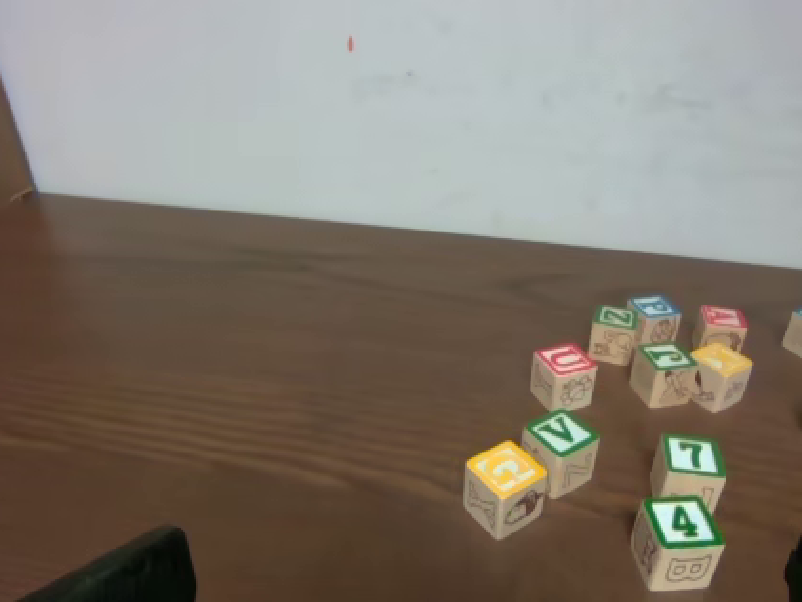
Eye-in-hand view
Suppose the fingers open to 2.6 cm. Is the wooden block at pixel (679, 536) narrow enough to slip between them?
No
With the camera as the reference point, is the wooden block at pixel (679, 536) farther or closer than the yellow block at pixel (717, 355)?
Closer
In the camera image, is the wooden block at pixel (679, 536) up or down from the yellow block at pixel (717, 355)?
Down
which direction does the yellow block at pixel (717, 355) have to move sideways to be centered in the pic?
Left
